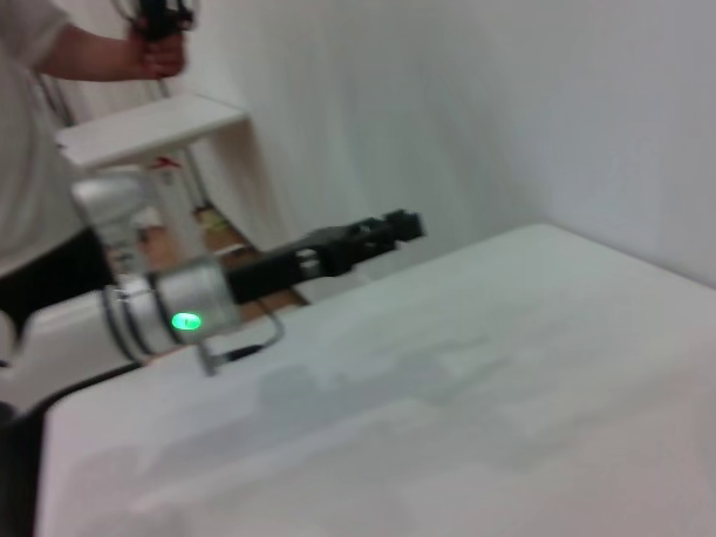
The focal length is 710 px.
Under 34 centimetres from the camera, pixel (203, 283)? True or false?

False

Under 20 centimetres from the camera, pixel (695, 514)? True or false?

False

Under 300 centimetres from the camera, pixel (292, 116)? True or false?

True

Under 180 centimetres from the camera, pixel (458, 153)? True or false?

True

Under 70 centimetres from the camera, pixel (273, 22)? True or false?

False

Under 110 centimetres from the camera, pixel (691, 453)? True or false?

True

